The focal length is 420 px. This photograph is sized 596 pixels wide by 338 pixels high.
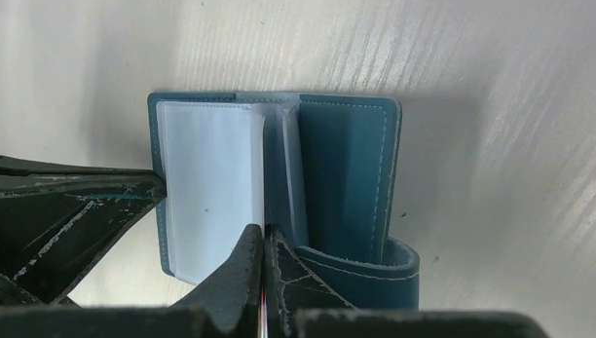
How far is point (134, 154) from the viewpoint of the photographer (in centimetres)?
23.7

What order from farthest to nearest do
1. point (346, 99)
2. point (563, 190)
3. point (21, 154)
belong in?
point (21, 154) > point (346, 99) > point (563, 190)

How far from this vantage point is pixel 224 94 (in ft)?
0.653

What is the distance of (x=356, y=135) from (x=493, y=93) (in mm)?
48

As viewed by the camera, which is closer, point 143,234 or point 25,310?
point 25,310

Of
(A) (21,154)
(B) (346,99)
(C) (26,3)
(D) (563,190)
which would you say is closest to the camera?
(D) (563,190)

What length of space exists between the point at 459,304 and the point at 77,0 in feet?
0.823

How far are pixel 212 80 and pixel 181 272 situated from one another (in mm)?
102

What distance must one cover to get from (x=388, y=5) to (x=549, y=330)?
0.130 meters

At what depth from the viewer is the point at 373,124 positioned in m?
0.161

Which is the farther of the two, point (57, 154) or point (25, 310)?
point (57, 154)

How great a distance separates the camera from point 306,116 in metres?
0.175

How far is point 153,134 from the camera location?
0.219 m

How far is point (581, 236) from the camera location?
5.65 inches

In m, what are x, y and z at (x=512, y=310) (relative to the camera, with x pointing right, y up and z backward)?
(0.078, -0.052, -0.158)

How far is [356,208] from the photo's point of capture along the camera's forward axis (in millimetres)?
168

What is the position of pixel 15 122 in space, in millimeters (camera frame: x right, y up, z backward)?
(-204, 34, -290)

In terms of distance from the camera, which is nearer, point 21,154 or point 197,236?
point 197,236

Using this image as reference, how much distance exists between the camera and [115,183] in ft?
0.646

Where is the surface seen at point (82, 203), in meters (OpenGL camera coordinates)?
(-0.102, -0.016, -0.191)

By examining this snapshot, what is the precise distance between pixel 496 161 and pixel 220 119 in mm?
110

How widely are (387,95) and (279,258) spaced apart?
0.282 ft

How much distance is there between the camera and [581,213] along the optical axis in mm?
142
